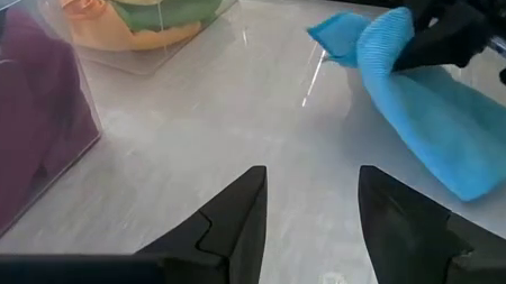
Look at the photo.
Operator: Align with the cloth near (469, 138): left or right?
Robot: right
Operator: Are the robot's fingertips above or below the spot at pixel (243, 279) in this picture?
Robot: above
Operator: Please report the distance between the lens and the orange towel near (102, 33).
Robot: roughly 372 mm
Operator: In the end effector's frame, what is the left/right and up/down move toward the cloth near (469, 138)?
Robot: 129 mm right / 50 mm down
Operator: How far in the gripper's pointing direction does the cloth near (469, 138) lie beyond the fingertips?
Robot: roughly 156 mm
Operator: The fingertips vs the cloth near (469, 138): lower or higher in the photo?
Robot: lower
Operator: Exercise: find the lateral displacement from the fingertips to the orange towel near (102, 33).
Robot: 197 mm left
